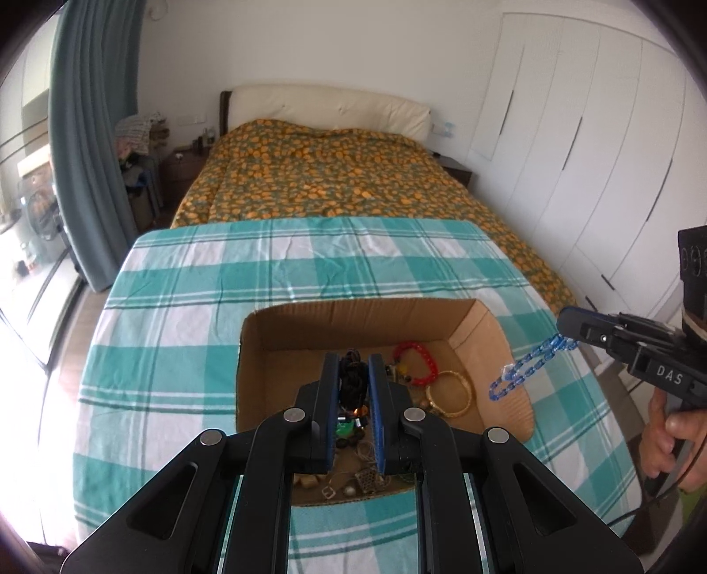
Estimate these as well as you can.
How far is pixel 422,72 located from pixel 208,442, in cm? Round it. Around 267 cm, point to point.
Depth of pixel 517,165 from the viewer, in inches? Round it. Depth: 74 in.
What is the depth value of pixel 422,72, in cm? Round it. Its depth is about 175 cm.
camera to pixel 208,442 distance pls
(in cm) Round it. Depth: 6 cm.
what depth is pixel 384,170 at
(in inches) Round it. The depth is 68 in.
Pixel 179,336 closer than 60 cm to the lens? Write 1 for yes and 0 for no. 1
